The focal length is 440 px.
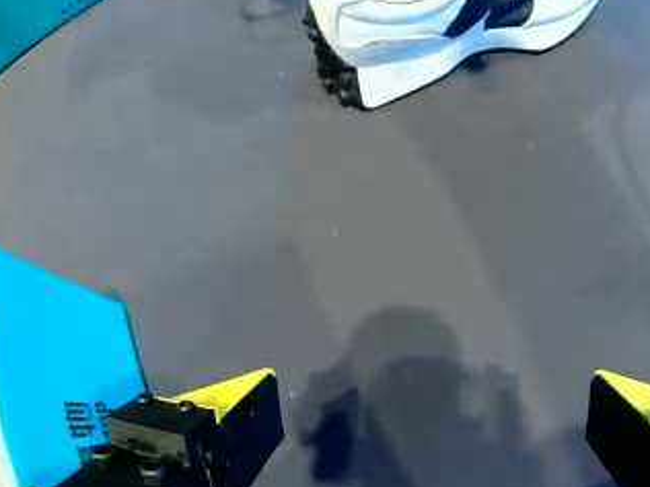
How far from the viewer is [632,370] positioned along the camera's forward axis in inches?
8.64

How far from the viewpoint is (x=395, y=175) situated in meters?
0.294

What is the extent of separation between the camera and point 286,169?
1.023 ft

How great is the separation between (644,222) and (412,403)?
20.6 cm

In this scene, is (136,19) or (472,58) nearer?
(472,58)

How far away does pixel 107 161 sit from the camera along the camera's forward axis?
352 mm

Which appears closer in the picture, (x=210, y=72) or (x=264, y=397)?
(x=264, y=397)

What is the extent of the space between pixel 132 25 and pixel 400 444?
47.9cm

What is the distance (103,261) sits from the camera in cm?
32.0

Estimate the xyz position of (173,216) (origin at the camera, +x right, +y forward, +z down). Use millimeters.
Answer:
(-117, 319, -18)

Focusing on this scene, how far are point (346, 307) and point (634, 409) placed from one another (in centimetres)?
20.7

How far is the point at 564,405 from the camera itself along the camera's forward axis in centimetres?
22.5

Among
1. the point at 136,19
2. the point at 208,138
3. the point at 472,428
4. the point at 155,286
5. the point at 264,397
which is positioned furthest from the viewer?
the point at 136,19

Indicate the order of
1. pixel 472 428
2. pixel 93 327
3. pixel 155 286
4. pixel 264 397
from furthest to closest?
pixel 155 286 → pixel 93 327 → pixel 472 428 → pixel 264 397

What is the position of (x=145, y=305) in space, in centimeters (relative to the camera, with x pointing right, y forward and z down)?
(-13.5, 30.1, 4.6)

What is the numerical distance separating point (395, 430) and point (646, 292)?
0.190 meters

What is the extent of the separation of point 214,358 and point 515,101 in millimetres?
286

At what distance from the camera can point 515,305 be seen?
251mm

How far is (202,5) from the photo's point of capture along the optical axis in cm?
39.9

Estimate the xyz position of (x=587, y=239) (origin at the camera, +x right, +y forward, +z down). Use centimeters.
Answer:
(17.4, 25.3, -0.1)

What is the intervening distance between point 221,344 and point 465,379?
0.518 ft

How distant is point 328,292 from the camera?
27.8 cm
